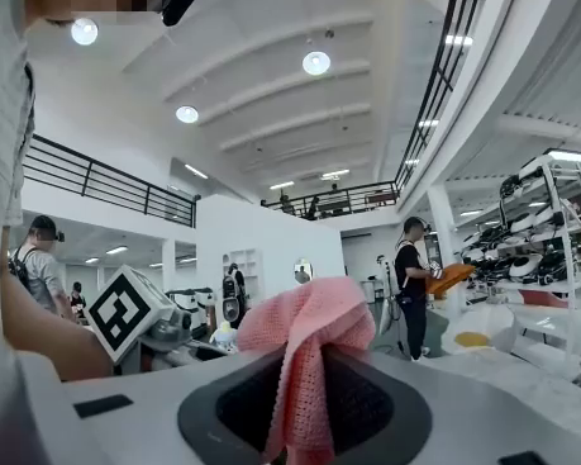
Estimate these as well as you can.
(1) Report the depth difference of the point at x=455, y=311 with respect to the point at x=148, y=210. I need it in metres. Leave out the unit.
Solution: -2.09
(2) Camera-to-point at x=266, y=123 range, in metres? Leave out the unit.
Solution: 6.08
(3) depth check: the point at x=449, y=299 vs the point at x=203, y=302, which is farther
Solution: point at x=203, y=302
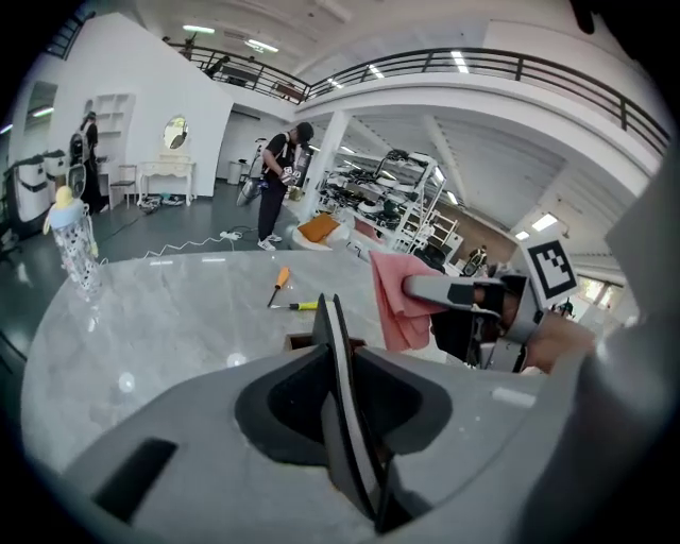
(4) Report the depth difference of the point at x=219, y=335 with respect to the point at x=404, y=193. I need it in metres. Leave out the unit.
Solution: -1.49
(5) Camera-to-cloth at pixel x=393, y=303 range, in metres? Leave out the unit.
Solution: 0.18
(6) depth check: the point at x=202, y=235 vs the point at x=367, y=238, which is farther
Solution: point at x=367, y=238
